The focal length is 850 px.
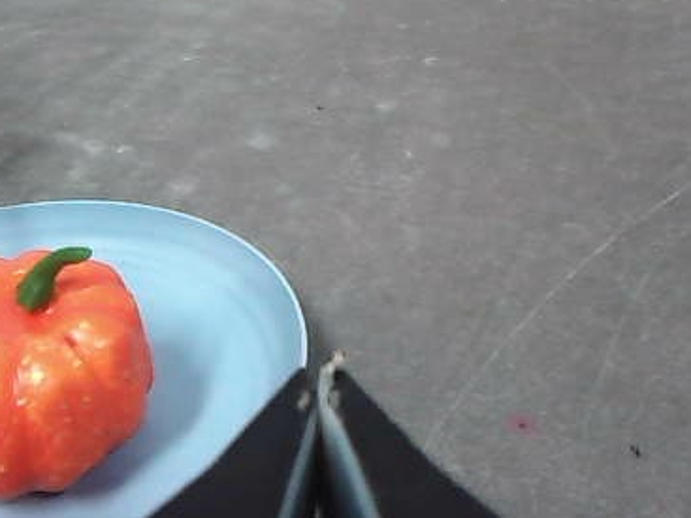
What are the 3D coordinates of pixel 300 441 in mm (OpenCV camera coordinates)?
(-5, 22, 102)

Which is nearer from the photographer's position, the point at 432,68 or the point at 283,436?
the point at 283,436

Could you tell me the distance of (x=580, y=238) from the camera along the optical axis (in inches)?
15.61

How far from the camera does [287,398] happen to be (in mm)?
115

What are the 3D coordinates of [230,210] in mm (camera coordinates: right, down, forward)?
(-56, -24, 414)

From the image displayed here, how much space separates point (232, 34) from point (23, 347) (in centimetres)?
41.4

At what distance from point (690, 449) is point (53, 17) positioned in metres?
0.542

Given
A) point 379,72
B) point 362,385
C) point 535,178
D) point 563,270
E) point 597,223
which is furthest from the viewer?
point 379,72

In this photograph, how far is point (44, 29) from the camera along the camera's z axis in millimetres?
616

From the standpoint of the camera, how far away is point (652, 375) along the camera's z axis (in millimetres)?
321

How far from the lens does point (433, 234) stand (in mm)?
397

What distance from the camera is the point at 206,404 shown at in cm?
30.1

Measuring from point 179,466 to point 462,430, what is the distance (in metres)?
0.096

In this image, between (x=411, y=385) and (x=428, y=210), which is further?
(x=428, y=210)

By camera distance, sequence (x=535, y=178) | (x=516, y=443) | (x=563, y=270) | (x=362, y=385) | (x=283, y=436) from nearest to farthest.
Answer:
(x=283, y=436)
(x=516, y=443)
(x=362, y=385)
(x=563, y=270)
(x=535, y=178)

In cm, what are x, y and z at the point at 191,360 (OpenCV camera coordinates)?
(-5.8, 3.8, 31.9)

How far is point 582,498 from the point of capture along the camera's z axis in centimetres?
27.5

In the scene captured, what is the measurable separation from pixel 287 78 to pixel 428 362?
11.12 inches

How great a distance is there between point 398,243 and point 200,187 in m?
0.110

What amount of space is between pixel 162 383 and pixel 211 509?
23.1cm

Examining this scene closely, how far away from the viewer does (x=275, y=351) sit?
0.313 m

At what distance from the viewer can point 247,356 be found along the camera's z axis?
31.7 centimetres

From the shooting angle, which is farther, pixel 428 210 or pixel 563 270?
pixel 428 210
